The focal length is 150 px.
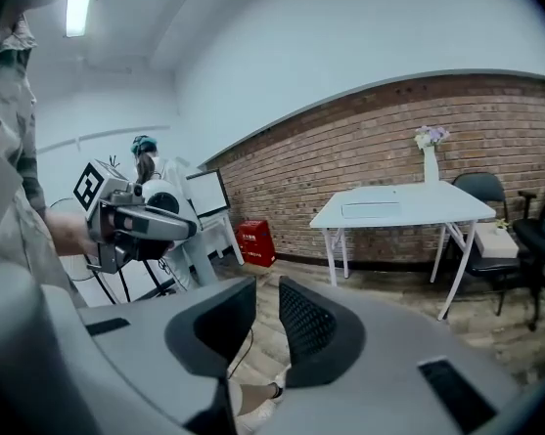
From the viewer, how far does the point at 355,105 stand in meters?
0.816

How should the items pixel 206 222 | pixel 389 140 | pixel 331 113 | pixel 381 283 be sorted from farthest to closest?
1. pixel 206 222
2. pixel 381 283
3. pixel 331 113
4. pixel 389 140

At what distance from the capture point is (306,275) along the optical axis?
4.795 ft

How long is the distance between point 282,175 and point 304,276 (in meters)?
1.037

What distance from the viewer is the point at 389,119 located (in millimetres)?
733

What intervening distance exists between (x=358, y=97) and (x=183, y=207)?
1436 mm

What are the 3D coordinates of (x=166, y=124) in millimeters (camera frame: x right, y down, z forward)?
(-1589, -1380, 1678)

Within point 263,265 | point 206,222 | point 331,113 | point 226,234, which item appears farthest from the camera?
point 226,234

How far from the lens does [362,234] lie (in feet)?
3.834

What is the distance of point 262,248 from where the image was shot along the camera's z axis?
1721 mm

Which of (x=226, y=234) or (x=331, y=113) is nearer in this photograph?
(x=331, y=113)

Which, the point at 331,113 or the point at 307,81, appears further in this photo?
the point at 331,113

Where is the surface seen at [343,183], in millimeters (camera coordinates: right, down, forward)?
(571, -267, 1100)

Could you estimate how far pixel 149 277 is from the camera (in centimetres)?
151.9

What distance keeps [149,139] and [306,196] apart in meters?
1.425

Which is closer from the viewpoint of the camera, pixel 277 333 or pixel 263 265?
pixel 277 333

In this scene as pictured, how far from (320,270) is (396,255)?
0.729 m

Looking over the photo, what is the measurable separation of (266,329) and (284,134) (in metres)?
1.638

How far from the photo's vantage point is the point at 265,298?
1.305 meters

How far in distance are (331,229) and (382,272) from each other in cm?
62.4

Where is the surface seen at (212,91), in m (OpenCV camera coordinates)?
(-0.683, -1.449, 1.289)

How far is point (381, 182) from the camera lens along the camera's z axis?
934 millimetres

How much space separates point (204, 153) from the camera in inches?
69.33
